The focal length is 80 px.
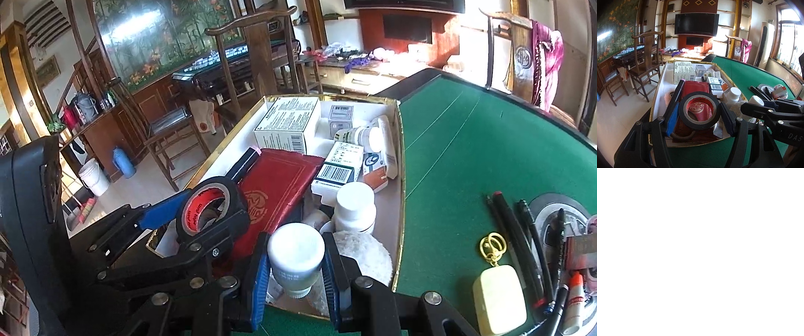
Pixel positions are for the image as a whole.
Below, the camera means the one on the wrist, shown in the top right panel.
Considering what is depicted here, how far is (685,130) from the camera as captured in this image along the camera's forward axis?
0.130 meters

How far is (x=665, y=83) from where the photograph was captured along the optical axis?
25.3 centimetres

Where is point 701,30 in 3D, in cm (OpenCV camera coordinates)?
(4.1, -144.8, 179.3)

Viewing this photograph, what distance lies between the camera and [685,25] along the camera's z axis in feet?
5.869

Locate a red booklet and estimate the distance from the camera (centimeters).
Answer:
(696, 86), 20.4 centimeters

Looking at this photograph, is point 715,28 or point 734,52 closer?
point 734,52

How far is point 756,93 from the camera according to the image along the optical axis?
28.0 cm

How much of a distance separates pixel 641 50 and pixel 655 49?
0.353 meters

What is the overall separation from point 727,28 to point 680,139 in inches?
93.20

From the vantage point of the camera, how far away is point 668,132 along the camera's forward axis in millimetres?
65

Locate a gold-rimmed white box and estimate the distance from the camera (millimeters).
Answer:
(659,89), 187 millimeters

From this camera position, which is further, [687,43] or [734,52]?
[687,43]

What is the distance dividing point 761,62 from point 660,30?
3.200m

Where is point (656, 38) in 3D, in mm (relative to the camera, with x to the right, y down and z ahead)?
(-1494, -1624, 2153)

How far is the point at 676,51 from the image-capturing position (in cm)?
224.0

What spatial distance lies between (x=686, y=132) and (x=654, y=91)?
1.412 metres

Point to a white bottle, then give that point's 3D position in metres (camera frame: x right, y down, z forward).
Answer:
(733,94), at (0.079, 0.023, 0.172)

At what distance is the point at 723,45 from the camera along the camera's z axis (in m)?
1.962

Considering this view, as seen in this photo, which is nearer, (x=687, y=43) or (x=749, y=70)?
(x=749, y=70)

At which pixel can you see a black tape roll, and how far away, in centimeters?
(690, 124), 9.1 centimeters

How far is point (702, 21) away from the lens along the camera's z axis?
64.00 inches
